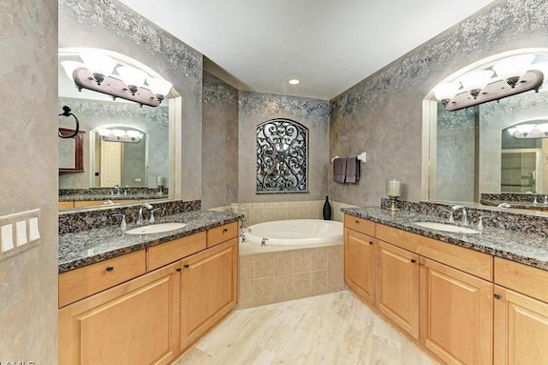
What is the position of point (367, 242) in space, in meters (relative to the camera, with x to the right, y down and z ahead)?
(0.86, 0.55, 2.27)

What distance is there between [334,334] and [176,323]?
119 cm

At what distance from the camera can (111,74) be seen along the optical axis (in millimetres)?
1764

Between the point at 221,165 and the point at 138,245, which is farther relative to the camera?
the point at 221,165

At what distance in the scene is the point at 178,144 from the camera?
88.9 inches

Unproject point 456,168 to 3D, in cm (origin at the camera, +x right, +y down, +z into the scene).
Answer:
(165, -13, 220)

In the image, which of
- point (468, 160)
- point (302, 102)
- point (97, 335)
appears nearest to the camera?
point (97, 335)

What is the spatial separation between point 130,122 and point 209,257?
50.1 inches

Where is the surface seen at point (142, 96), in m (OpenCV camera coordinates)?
(-1.09, -0.71, 2.00)

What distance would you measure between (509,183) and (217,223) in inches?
86.8

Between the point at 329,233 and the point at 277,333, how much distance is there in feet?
5.83

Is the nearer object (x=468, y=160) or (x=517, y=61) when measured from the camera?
(x=517, y=61)

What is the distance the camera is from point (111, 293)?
123 centimetres

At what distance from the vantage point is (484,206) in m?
1.90

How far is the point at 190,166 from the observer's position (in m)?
2.38

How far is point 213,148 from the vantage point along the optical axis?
312cm

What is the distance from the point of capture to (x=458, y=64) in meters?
1.99

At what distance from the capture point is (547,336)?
110 centimetres

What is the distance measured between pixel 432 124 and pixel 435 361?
75.4 inches

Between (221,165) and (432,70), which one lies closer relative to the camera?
(432,70)

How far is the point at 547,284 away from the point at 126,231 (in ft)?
7.54

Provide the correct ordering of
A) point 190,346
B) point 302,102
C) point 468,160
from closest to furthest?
point 190,346 → point 468,160 → point 302,102

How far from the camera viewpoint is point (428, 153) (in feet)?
7.70
